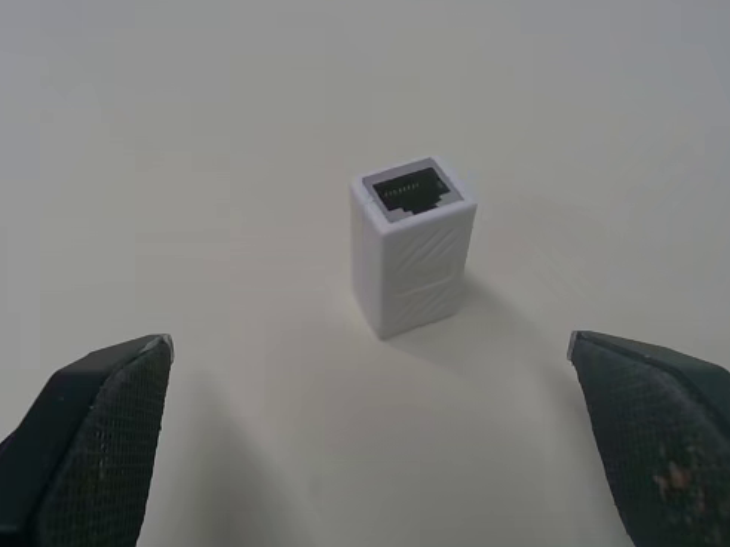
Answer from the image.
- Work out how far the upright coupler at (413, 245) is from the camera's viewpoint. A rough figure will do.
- About 10 cm
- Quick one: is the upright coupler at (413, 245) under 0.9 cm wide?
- No
